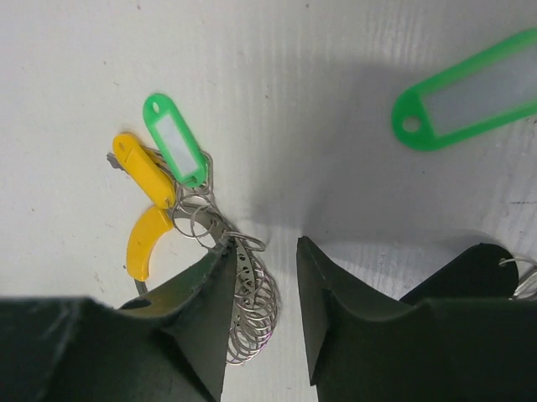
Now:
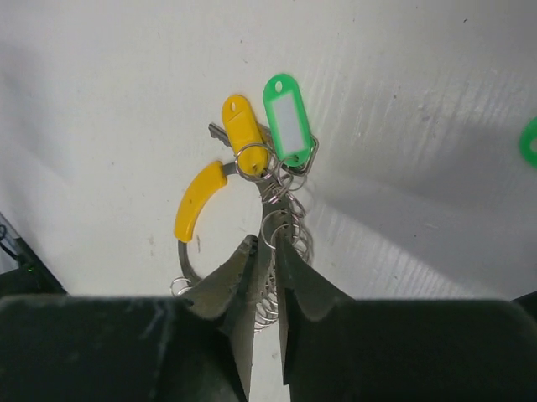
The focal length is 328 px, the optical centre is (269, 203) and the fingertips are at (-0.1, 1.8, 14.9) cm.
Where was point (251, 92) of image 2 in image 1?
[132, 118]
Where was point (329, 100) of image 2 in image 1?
[206, 111]
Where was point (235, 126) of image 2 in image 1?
[132, 165]
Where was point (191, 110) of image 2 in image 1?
[86, 145]
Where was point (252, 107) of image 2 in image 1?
[138, 137]
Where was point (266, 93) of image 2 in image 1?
[146, 115]
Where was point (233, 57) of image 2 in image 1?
[104, 83]
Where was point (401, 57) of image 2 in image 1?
[260, 54]
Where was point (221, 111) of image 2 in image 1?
[113, 148]
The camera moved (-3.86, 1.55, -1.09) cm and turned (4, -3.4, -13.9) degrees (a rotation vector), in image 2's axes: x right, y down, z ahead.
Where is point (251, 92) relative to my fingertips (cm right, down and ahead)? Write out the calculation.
Same point in image 1: (132, 118)
Lens distortion: small
Corrected for the turn = (132, 118) rotated by (-4, 3.4, 13.9) degrees = (177, 117)
Disparity in x = 177 - 251 = -74 px
Pixels from centre = 177 - 269 = -92 px
Depth = (focal length · move right - pixels from centre · move ahead) / disparity = (328 · (-3.86) - (-92) · (-1.09)) / (-74) = (-1266.08 - 100.28) / (-74) = -1366.36 / (-74) = 18.5 cm
Right of the camera = (x - centre x) · depth / focal length = (251 - 269) · 18.5 / 328 = -1.0 cm
Down from the camera = (y - centre y) · depth / focal length = (92 - 203) · 18.5 / 328 = -6.3 cm
Offset = (right, down, depth) - fingertips = (-1.0, -6.3, 18.5) - (-0.1, 1.8, 14.9) = (-0.9, -8.1, 3.6) cm
If I closed now, would that point be between the fingertips? no
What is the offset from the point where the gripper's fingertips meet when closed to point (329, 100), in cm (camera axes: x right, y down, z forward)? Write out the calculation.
Same point in image 1: (206, 111)
Lens distortion: small
Corrected for the turn = (206, 111) rotated by (-4, 3.4, 13.9) degrees = (247, 126)
Disparity in x = 247 - 329 = -82 px
Pixels from centre = 247 - 269 = -22 px
Depth = (focal length · move right - pixels from centre · move ahead) / disparity = (328 · (-3.86) - (-22) · (-1.09)) / (-82) = (-1266.08 - 23.98) / (-82) = -1290.06 / (-82) = 15.7 cm
Right of the camera = (x - centre x) · depth / focal length = (329 - 269) · 15.7 / 328 = 2.9 cm
Down from the camera = (y - centre y) · depth / focal length = (100 - 203) · 15.7 / 328 = -4.9 cm
Offset = (right, down, depth) - fingertips = (2.9, -4.9, 15.7) - (-0.1, 1.8, 14.9) = (3.0, -6.7, 0.8) cm
If I closed now, would that point be between the fingertips? no
